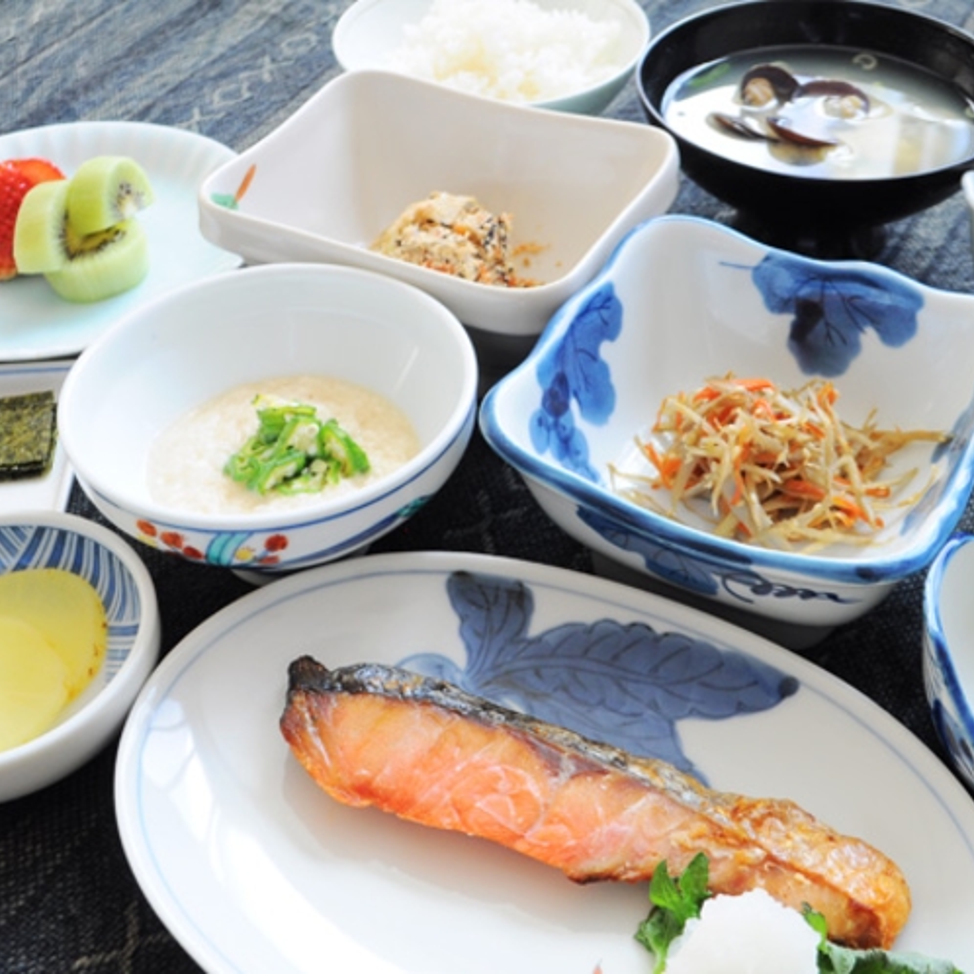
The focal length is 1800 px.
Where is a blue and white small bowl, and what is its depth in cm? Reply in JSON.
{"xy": [785, 343], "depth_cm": 49.2}
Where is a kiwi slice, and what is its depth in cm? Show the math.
Location: (102, 263)
Endpoints: (53, 288), (145, 239)
Apparent size = sqrt((145 - 53)**2 + (288 - 239)**2) = 104 px
True size ~ 3.1 cm
Distance = focal length * true size / apparent size = 1800 * 3.1 / 104 = 53.7 cm
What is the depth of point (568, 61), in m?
0.592
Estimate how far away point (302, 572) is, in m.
0.436
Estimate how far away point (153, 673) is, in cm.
41.2
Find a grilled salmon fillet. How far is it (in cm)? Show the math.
Location: (574, 798)
Endpoints: (286, 705), (908, 904)
Apparent size = sqrt((908 - 286)**2 + (904 - 705)**2) = 653 px
True size ~ 14.3 cm
Distance = focal length * true size / apparent size = 1800 * 14.3 / 653 = 39.4 cm
